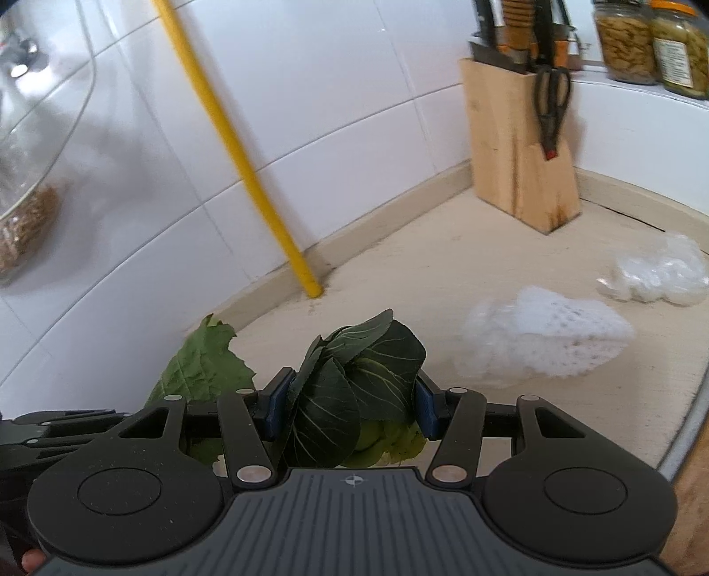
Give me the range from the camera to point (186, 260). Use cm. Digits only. 39.3
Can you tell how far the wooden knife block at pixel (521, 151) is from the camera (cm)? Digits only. 32.0
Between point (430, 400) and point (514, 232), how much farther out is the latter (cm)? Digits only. 29.3
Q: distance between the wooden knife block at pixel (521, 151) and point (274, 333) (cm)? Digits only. 37.6
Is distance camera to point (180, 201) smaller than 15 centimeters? nope
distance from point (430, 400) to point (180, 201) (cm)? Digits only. 38.6
